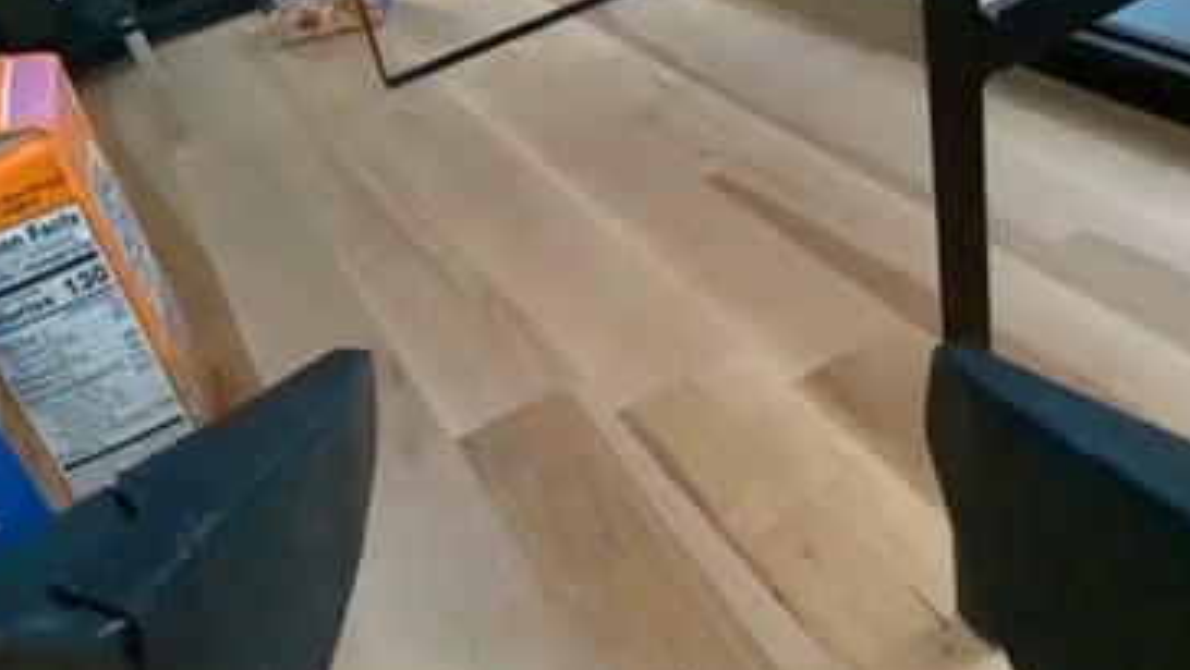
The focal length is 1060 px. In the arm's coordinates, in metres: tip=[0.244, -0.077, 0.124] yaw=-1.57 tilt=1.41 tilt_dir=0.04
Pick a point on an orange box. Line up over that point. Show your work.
Orange box: at (8, 204)
Spot straight below the gripper: below the image
Offset right in the image ~ -0.153 m
Offset up in the image ~ 0.134 m
Image right, in the arm's axes = (cos(yaw), sin(yaw)) = (cos(-1.57), sin(-1.57)) = (0.001, -1.000)
Image up, in the arm's axes = (-sin(yaw), cos(yaw)) = (1.000, 0.001)
Move = offset right * image right + offset up * image up = -0.153 * (0.001, -1.000) + 0.134 * (1.000, 0.001) = (0.134, 0.153) m
New position = tip + move = (0.244, -0.077) + (0.134, 0.153) = (0.378, 0.076) m
Length of the move = sqrt(0.134**2 + 0.153**2) = 0.203 m
Already lined up (within 0.02 m)? 0.203 >= 0.02, so no
